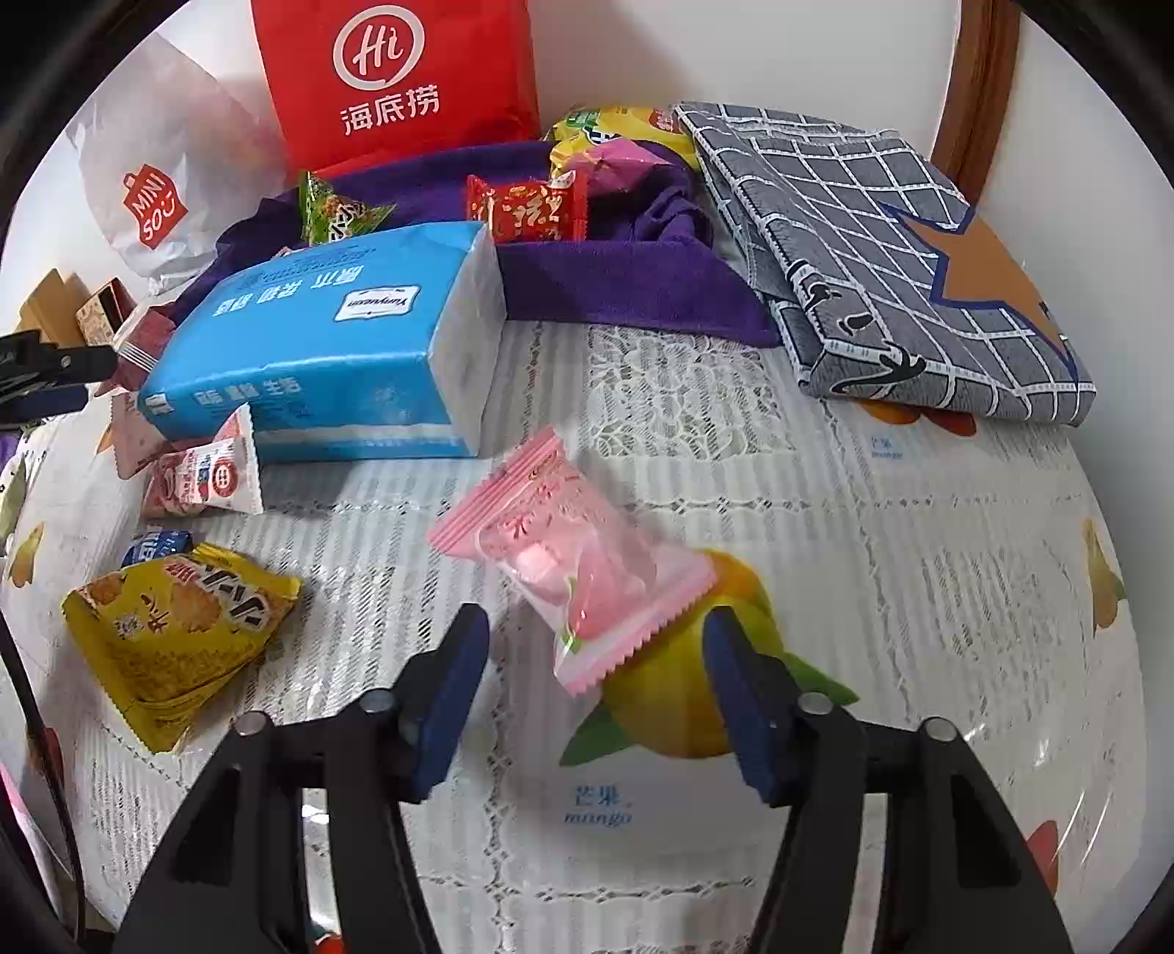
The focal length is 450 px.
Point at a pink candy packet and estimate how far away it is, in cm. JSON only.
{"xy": [593, 574], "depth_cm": 11.2}
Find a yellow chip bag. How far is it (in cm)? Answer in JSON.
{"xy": [580, 130], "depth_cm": 20.2}
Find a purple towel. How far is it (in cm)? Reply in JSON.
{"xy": [646, 266], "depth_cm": 17.4}
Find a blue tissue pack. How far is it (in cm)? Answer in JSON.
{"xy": [360, 346], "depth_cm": 11.2}
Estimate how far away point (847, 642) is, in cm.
12.2
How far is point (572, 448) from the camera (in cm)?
16.1
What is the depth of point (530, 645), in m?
0.124
